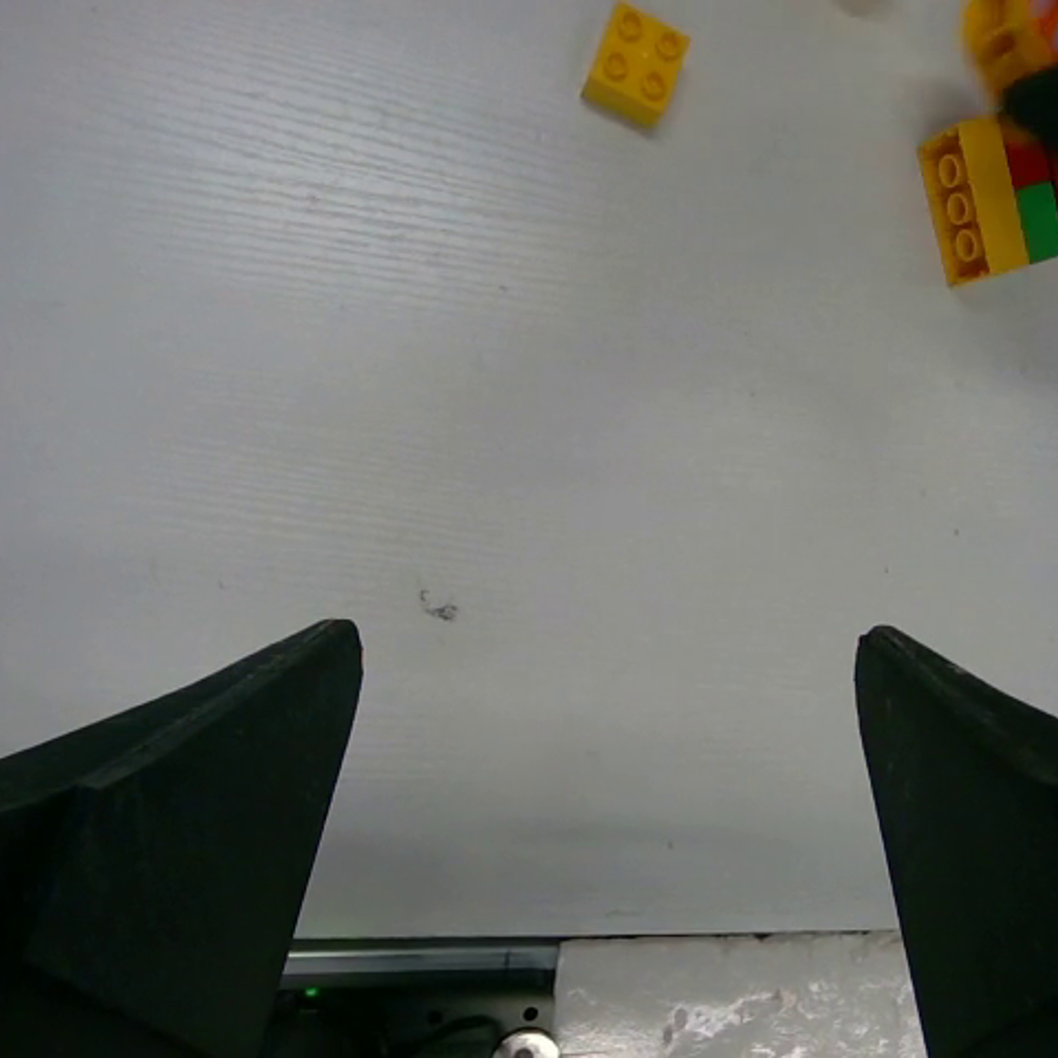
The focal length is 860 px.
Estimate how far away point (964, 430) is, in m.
0.39
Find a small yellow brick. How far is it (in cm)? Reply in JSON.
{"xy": [638, 60], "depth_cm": 32.3}
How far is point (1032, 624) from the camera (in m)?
0.41
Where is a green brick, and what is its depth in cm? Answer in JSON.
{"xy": [1041, 221], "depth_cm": 35.8}
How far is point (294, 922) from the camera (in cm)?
12.4
